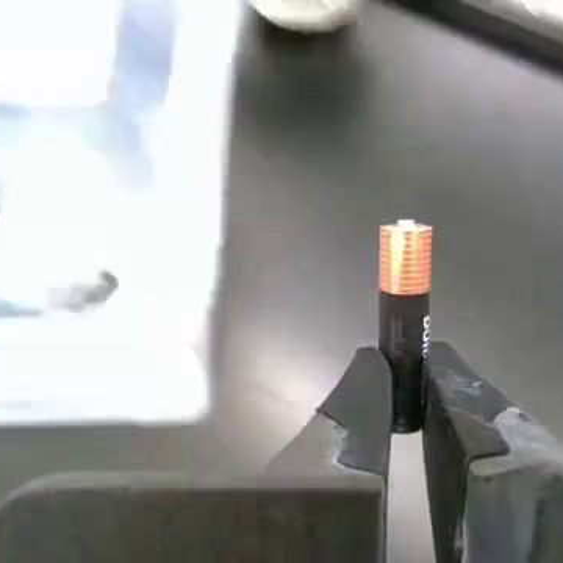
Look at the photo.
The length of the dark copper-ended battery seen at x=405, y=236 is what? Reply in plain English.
About 3.8 cm.
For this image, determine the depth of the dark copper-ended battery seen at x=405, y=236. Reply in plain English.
The camera is 9.5 cm from the dark copper-ended battery seen at x=405, y=236.
